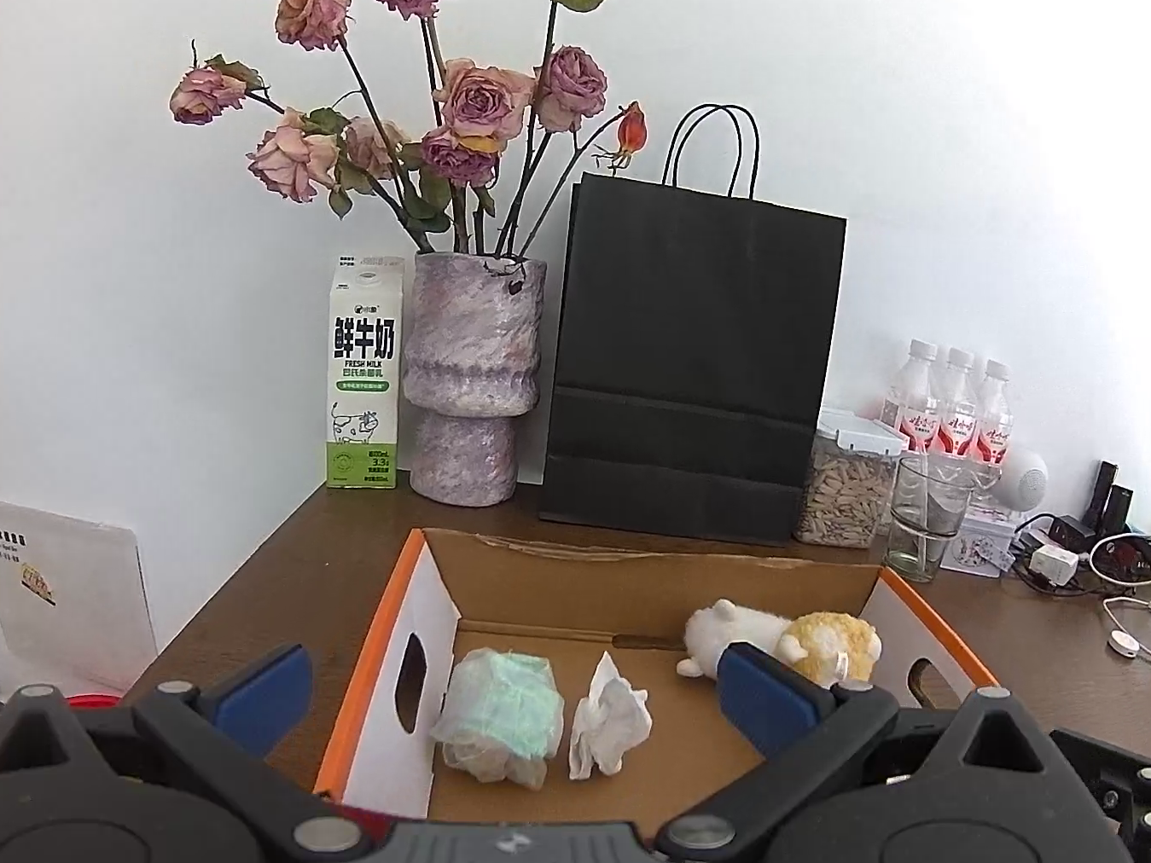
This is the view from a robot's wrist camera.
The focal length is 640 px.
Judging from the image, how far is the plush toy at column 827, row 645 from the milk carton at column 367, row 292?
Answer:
approx. 49.8 cm
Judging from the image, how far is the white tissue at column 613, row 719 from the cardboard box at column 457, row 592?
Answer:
approx. 16.6 cm
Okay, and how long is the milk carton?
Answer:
approx. 23.4 cm
